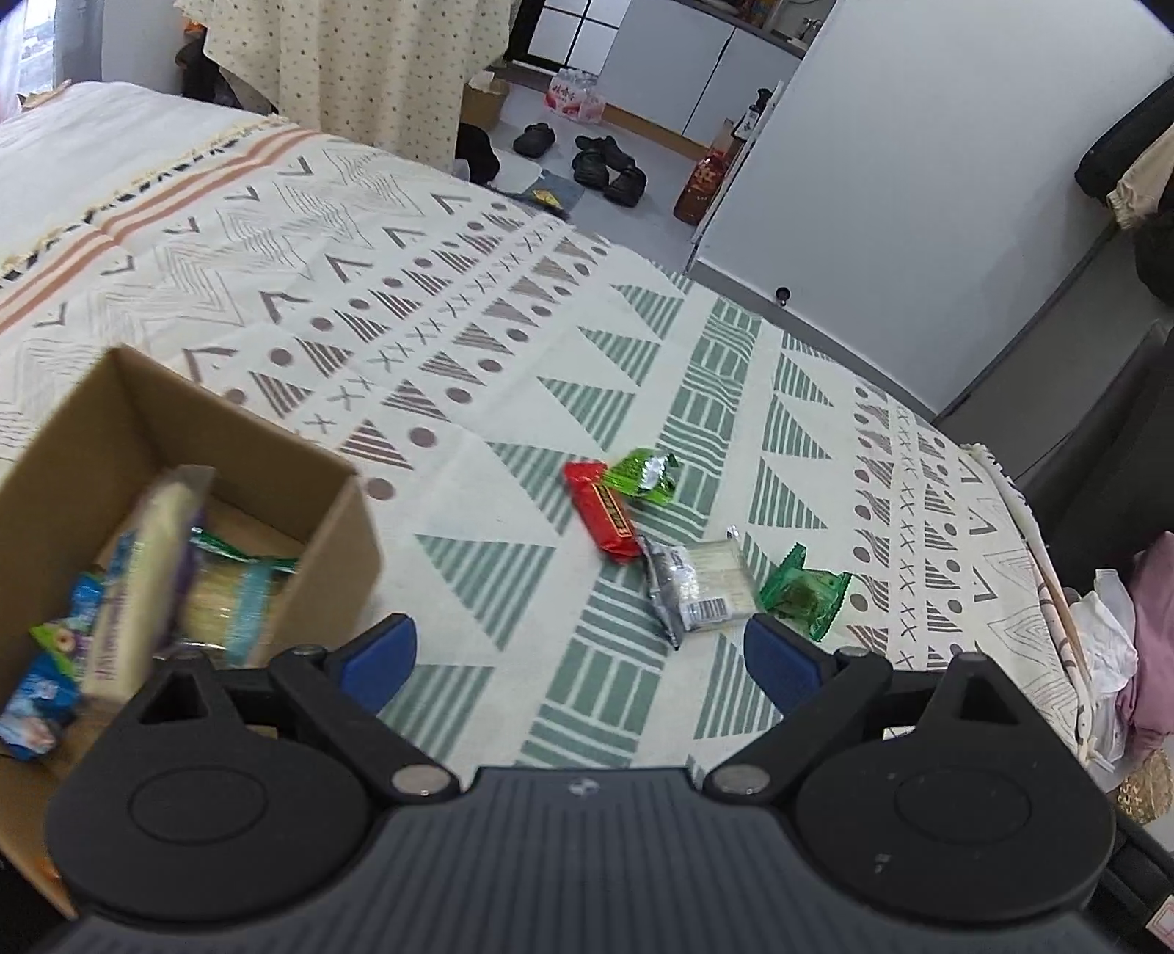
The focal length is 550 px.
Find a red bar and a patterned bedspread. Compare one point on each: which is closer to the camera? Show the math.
Red bar: at (606, 516), depth ≈ 32.1 cm
Patterned bedspread: at (514, 309), depth ≈ 43.5 cm
Comparison: 32.1 < 43.5
Closer to the camera: red bar
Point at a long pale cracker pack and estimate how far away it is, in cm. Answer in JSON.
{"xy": [146, 565], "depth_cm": 18.0}
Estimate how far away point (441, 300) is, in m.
0.418
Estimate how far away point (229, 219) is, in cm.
39.9
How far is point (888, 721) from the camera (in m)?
0.080
